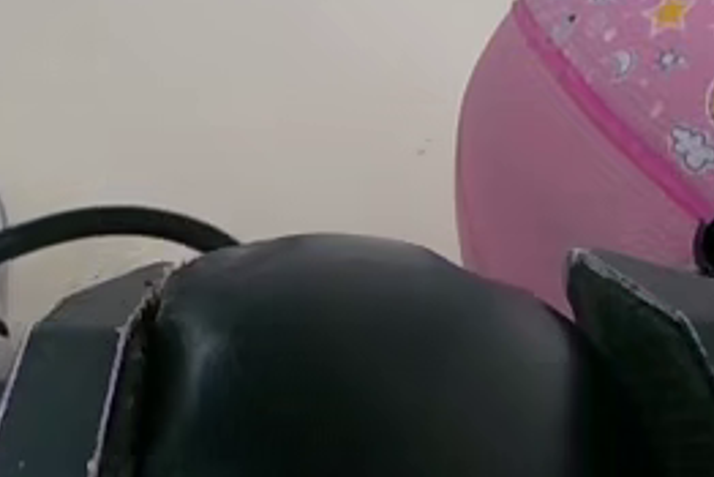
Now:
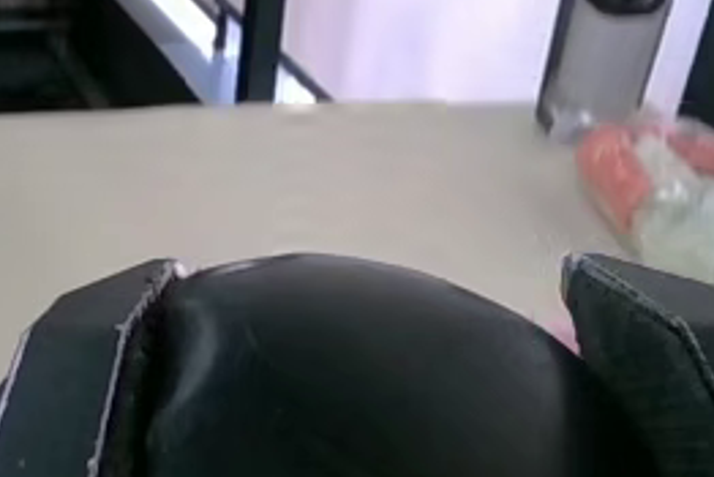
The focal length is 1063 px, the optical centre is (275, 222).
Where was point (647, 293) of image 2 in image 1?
on the gripper
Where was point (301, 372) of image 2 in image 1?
on the gripper
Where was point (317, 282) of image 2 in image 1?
on the gripper
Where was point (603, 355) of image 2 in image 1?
on the gripper
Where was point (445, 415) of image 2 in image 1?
on the gripper
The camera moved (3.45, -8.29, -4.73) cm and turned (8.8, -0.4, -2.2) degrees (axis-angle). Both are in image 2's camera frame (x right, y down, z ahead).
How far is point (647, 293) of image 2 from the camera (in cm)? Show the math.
Same point in image 1: it moves with the camera, so can't triangulate
Depth by eye: about 8.0 cm
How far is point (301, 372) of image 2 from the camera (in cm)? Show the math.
Same point in image 1: it moves with the camera, so can't triangulate
Depth by eye: about 7.2 cm
